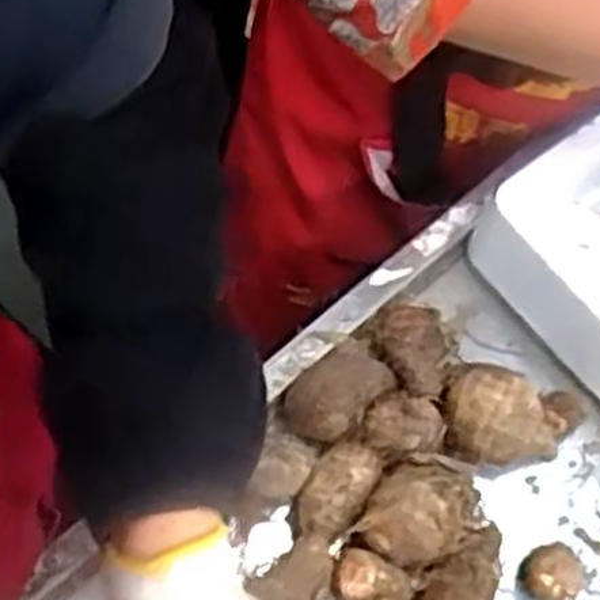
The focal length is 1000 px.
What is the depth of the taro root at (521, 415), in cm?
59.7
